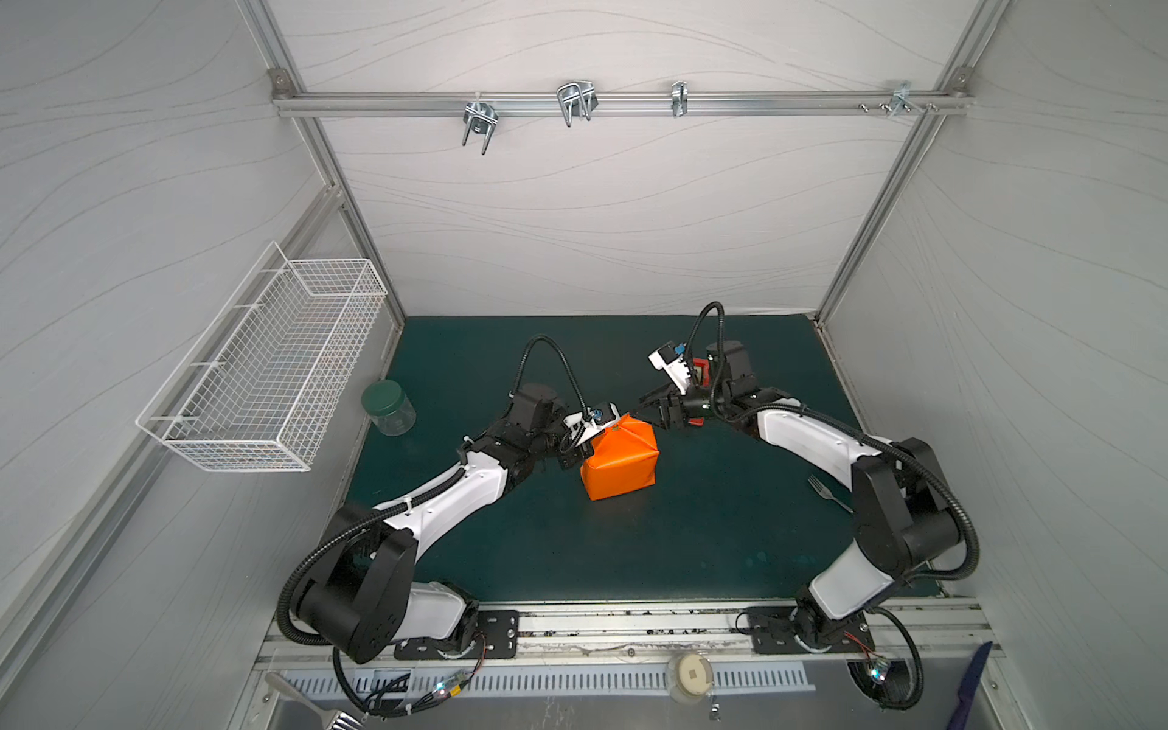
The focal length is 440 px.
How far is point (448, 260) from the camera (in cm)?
112.0
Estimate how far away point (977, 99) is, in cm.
79.5
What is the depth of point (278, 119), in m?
0.80
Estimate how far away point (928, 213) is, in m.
0.90
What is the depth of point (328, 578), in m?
0.43
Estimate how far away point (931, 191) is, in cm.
89.7
